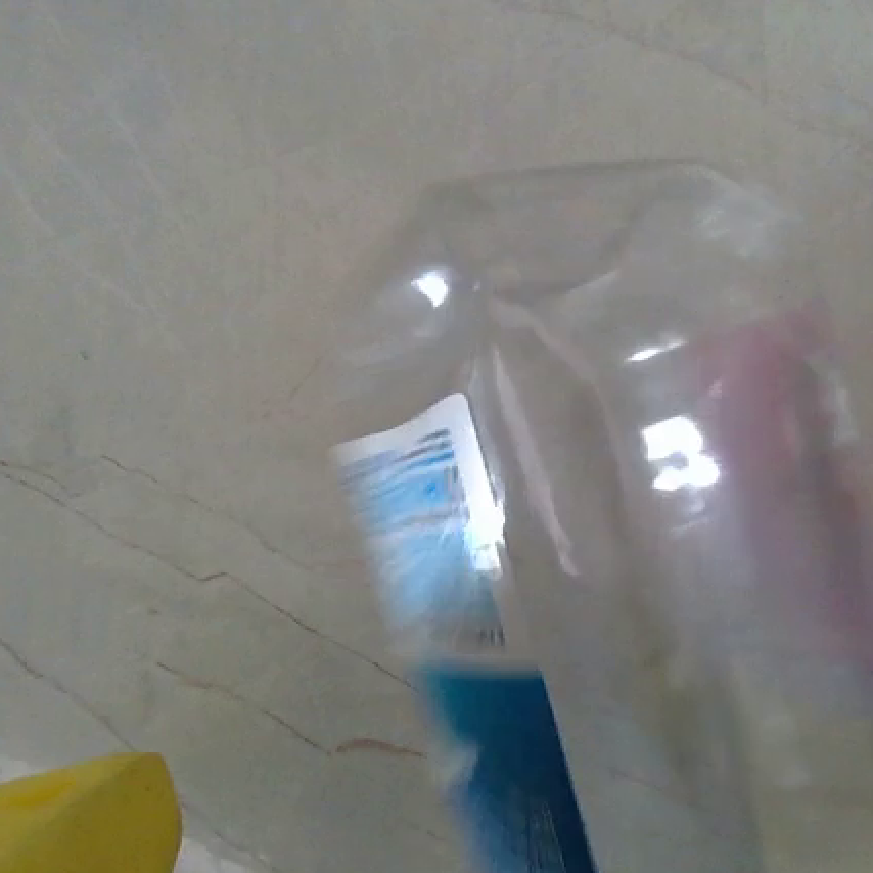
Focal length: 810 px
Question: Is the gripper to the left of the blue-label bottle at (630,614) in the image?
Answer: Yes.

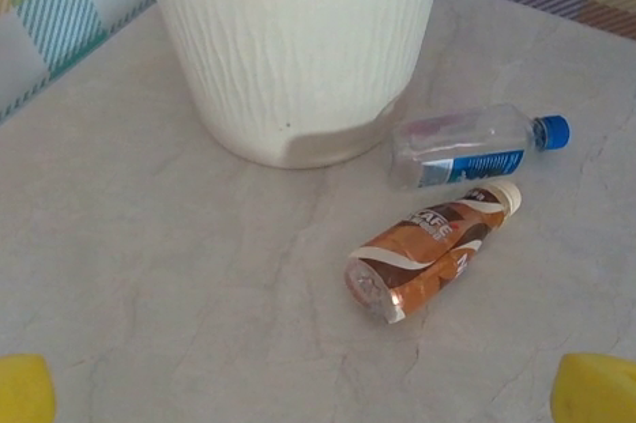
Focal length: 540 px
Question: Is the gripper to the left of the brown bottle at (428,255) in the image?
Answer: Yes.

